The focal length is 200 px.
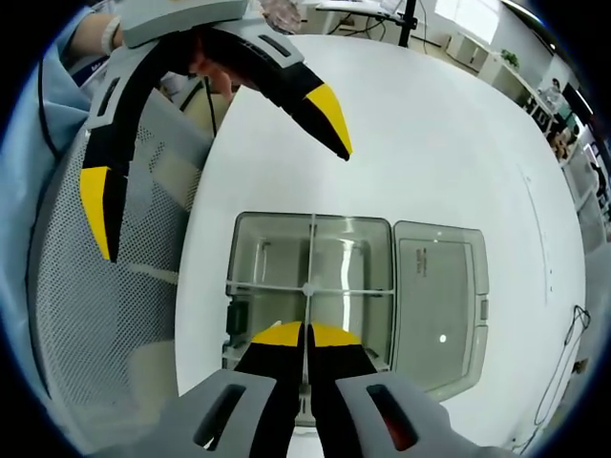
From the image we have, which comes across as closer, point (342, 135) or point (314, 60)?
point (342, 135)

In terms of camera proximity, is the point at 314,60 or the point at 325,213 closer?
the point at 325,213

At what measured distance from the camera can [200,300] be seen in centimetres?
17.0

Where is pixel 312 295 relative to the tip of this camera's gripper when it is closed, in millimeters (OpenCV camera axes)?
(1, -9, 41)

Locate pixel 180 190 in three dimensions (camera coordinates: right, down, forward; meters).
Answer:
(-0.155, -0.053, 0.212)

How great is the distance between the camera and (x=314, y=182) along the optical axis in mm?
205

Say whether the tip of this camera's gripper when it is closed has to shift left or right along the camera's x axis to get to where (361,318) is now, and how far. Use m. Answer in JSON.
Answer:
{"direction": "right", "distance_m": 0.044}

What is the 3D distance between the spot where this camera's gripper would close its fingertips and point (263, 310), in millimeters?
59

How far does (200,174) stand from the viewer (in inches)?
9.13

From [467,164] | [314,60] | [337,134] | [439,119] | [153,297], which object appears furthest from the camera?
[314,60]

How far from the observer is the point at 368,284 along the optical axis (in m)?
0.168

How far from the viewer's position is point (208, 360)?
151 mm

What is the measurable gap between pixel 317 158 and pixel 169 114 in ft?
0.628

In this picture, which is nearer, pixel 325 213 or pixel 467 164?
pixel 325 213

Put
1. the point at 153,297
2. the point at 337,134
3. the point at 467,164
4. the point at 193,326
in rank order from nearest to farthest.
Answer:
1. the point at 337,134
2. the point at 193,326
3. the point at 153,297
4. the point at 467,164

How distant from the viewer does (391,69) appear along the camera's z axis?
11.70 inches

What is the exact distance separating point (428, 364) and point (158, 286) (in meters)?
0.294

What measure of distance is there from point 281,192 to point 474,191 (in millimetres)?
253

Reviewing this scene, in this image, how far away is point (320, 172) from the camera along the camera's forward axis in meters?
0.209

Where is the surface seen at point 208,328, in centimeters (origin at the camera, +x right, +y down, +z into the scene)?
(-9.3, 9.1, 16.1)

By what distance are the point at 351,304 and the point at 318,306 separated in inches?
1.15

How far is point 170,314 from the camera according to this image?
0.653 ft

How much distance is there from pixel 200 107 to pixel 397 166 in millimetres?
1775

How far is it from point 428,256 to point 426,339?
0.234ft

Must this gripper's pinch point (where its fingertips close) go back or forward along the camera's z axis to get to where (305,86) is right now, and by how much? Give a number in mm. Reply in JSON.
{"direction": "back", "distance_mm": 31}

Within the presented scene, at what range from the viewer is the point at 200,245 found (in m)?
0.188

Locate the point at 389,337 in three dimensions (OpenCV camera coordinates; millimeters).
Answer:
(59, 73, 121)
